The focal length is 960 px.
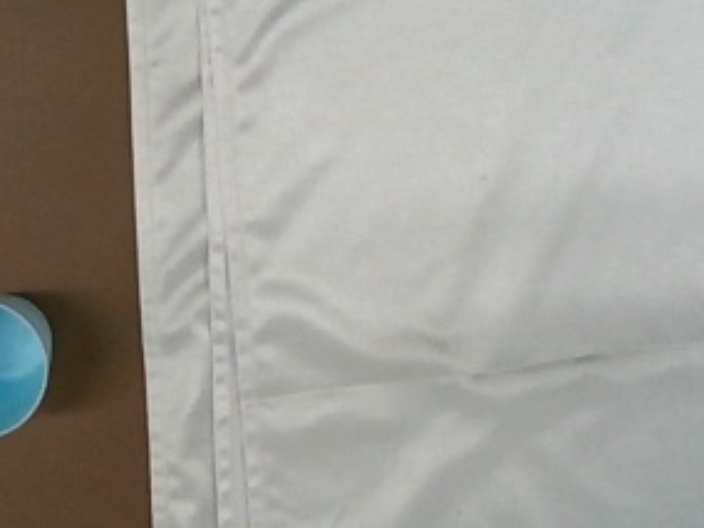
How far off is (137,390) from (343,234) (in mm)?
161

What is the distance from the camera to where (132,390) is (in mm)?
591

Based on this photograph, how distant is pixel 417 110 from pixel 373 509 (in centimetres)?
25.3

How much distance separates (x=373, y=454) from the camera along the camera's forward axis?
61.9 cm

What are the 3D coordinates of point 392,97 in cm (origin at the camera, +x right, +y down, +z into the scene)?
(2.4, -10.2, 59.4)

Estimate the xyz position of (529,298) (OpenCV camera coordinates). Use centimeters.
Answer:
(10.8, 2.1, 62.3)

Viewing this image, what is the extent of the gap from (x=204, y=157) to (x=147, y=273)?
8.0 centimetres

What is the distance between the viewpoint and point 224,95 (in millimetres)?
577

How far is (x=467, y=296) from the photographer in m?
0.616

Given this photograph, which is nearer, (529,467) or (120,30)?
(120,30)

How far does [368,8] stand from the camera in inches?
23.02

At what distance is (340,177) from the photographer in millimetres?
595

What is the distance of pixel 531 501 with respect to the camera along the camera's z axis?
0.639 meters

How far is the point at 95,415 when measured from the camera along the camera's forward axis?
0.589m

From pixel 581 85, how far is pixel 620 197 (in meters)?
0.074

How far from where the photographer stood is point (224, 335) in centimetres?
59.4

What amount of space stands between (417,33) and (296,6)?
0.249ft

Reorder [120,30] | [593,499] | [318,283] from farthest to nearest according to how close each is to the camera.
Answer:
1. [593,499]
2. [318,283]
3. [120,30]

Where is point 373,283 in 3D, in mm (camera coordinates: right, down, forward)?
(11, 12, 606)

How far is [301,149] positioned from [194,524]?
0.803ft

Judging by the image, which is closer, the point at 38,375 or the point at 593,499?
the point at 38,375

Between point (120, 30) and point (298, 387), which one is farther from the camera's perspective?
point (298, 387)

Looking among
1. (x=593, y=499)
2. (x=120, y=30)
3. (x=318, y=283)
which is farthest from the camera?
(x=593, y=499)
